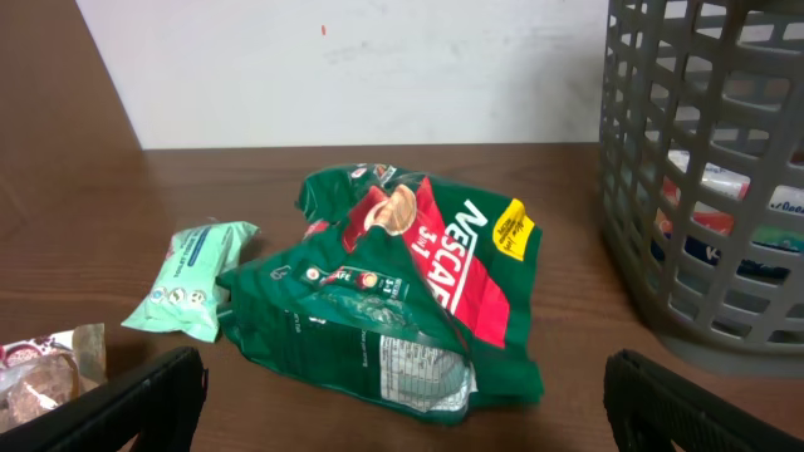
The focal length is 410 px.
Q1. Suppose two copies of the mint packet near (177, 308) slid sideways at the same speed in opposite directions. Which way, left or right, is the one that exits the photo first going?
A1. left

Q2. If this photo were cropped to just its left half, would most of the mint packet near (177, 308) survive the crop?
A2. yes

